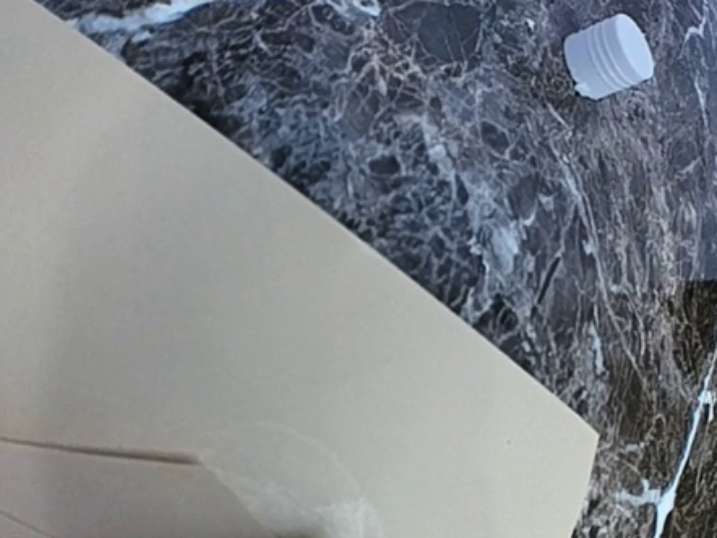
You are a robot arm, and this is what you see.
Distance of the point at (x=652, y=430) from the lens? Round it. about 0.17 meters
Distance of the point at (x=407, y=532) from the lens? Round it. about 0.11 meters
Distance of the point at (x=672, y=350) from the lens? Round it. about 0.19 meters
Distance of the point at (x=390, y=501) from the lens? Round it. about 0.11 meters
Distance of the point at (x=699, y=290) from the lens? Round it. about 0.21 meters
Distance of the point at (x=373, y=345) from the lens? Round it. about 0.11 meters
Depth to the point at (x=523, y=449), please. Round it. about 0.13 meters
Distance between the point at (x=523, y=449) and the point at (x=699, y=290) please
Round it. about 0.14 meters
